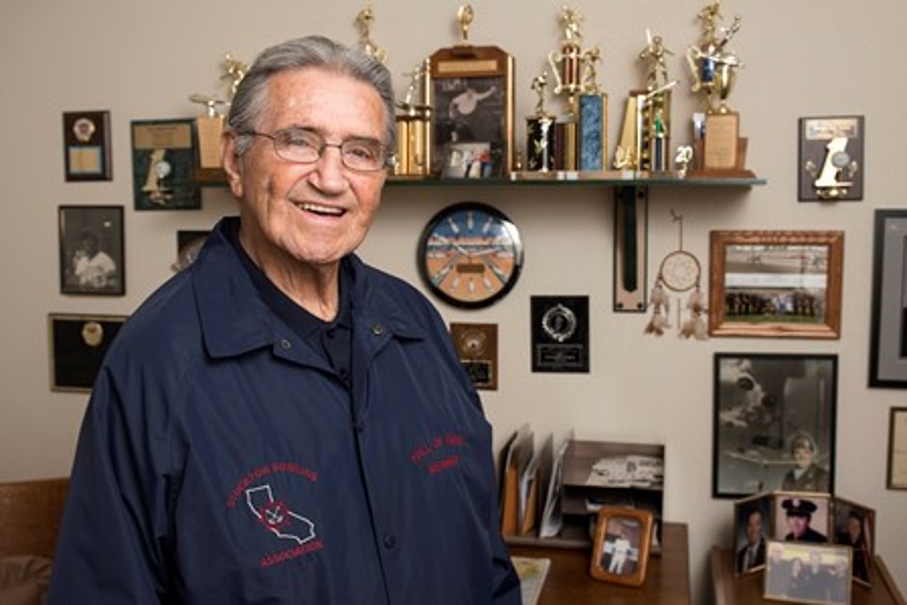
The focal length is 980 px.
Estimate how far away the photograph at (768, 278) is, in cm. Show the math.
Endpoints: (708, 282), (843, 282)
Actual size ≈ 33.9 cm
Size in pixels = 843 − 708 = 135 px
Distance = focal length × actual size / size in pixels = 980 × 33.9 / 135 = 246.1 cm
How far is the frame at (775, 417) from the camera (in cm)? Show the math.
Endpoints: (773, 353), (773, 491)
Actual size ≈ 35.0 cm
Size in pixels = 491 − 353 = 138 px
Distance = focal length × actual size / size in pixels = 980 × 35.0 / 138 = 248.6 cm
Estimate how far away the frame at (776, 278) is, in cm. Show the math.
Endpoints: (708, 282), (843, 282)
Actual size ≈ 33.9 cm
Size in pixels = 843 − 708 = 135 px
Distance = focal length × actual size / size in pixels = 980 × 33.9 / 135 = 246.1 cm
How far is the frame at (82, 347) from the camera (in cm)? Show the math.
Endpoints: (47, 318), (127, 318)
Actual size ≈ 22.7 cm
Size in pixels = 127 − 47 = 80 px
Distance = focal length × actual size / size in pixels = 980 × 22.7 / 80 = 278.1 cm
